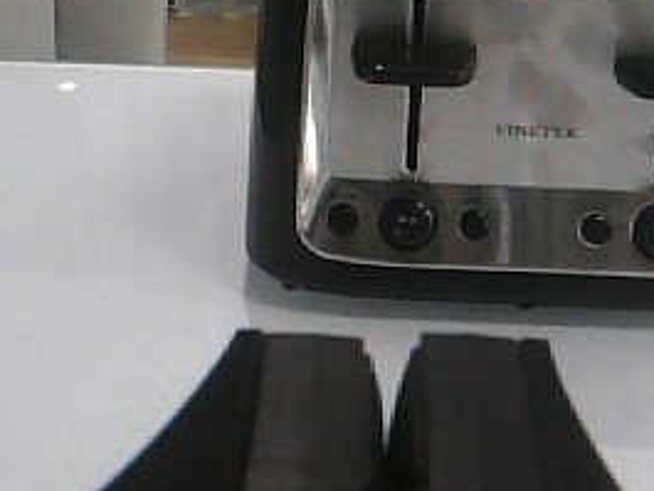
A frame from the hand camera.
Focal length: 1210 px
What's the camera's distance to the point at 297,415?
10.3 cm

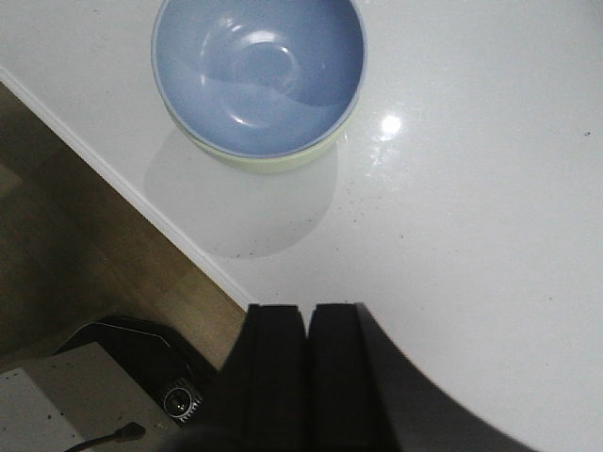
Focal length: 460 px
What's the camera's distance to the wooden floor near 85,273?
112.3 cm

